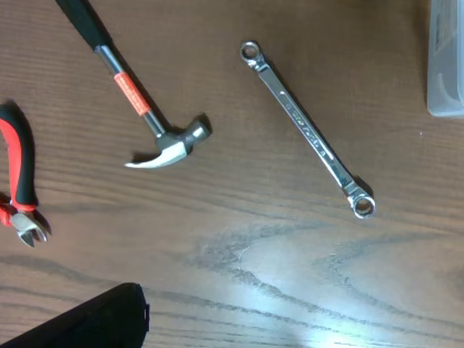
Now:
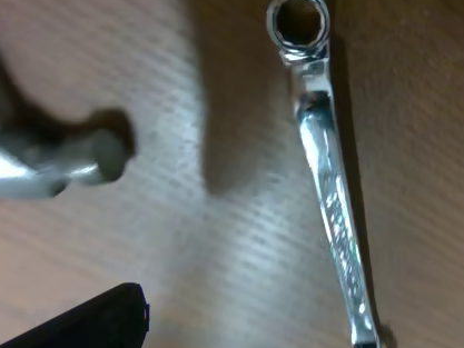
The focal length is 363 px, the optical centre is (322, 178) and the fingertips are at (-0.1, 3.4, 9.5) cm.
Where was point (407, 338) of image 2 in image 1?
[371, 179]
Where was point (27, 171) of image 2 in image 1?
[178, 144]
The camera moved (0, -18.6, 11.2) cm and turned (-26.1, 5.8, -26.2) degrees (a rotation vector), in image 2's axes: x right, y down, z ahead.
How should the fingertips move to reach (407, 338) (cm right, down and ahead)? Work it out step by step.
Same point in image 1: (371, 179)
Lens distortion: small
With the camera's turn undone = (371, 179) rotated by (26.1, -5.8, 26.2) degrees = (372, 25)
Shift in y = 25 − 338 = -313 px
Pixels from centre = 25 − 178 = -153 px
Depth = (focal length × move down − pixels from centre × move ahead) ÷ shift = (363 × (-18.6) − (-153) × 11.2) ÷ (-313) = (-6751.8 − (-1713.6)) ÷ (-313) = -5038.2 ÷ (-313) = 16.1 cm
Right of the camera = (x − centre x) × depth ÷ focal length = (407 − 322) × 16.1 ÷ 363 = 3.8 cm
Down from the camera = (y − centre y) × depth ÷ focal length = (338 − 178) × 16.1 ÷ 363 = 7.1 cm
Offset = (right, down, depth) − fingertips = (3.8, 7.1, 16.1) − (-0.1, 3.4, 9.5) = (3.9, 3.7, 6.6) cm
Would closing now pinch that exact spot? no
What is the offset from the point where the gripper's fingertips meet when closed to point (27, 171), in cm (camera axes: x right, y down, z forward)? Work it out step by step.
Same point in image 1: (178, 144)
Lens distortion: small
With the camera's turn undone = (178, 144) rotated by (26.1, -5.8, 26.2) degrees = (179, -139)
Shift in y = -139 − 171 = -310 px
Pixels from centre = -139 − 178 = -317 px
Depth = (focal length × move down − pixels from centre × move ahead) ÷ shift = (363 × (-18.6) − (-317) × 11.2) ÷ (-310) = (-6751.8 − (-3550.4)) ÷ (-310) = -3201.4 ÷ (-310) = 10.3 cm
Right of the camera = (x − centre x) × depth ÷ focal length = (27 − 322) × 10.3 ÷ 363 = -8.4 cm
Down from the camera = (y − centre y) × depth ÷ focal length = (171 − 178) × 10.3 ÷ 363 = -0.2 cm
Offset = (right, down, depth) − fingertips = (-8.4, -0.2, 10.3) − (-0.1, 3.4, 9.5) = (-8.3, -3.6, 0.8) cm
Would closing now pinch that exact spot? no
